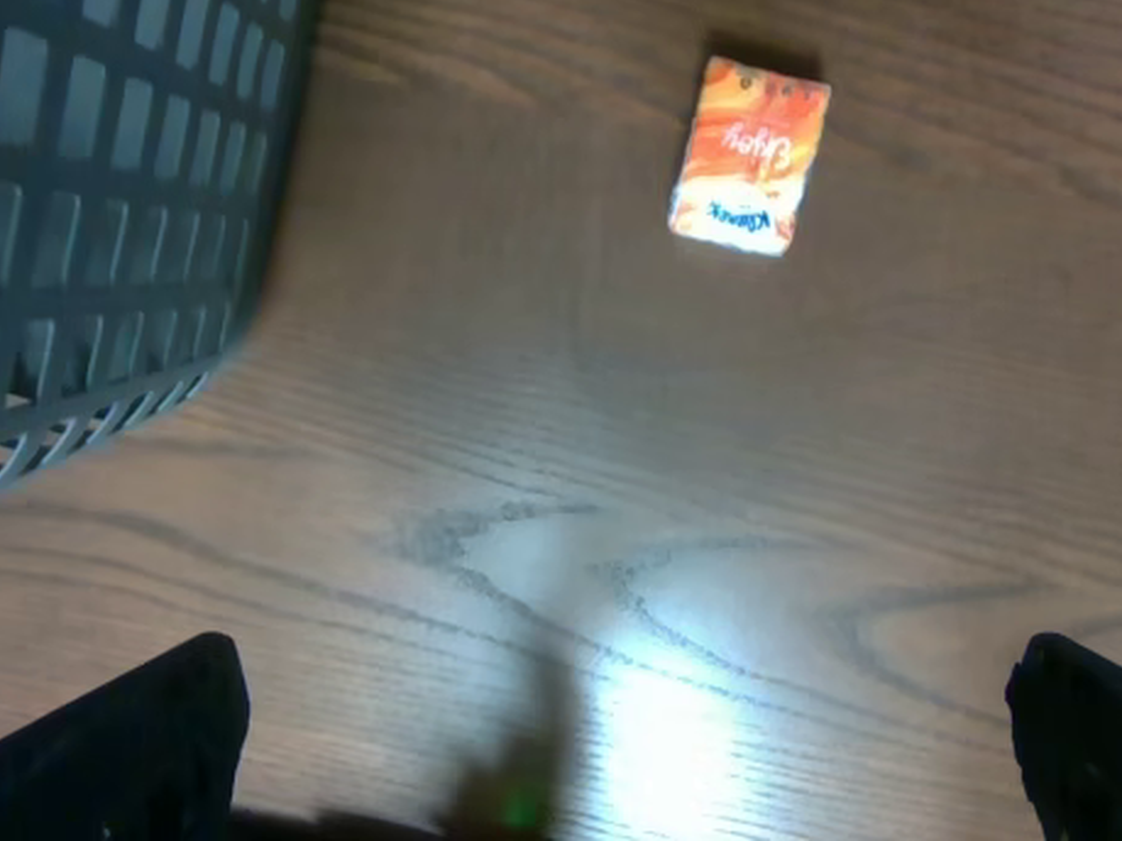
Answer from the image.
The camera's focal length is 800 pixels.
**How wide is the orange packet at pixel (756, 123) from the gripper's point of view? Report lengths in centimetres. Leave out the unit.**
5

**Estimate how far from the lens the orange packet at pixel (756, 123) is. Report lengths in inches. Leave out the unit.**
13

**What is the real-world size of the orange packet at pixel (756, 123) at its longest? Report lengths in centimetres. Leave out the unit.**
7

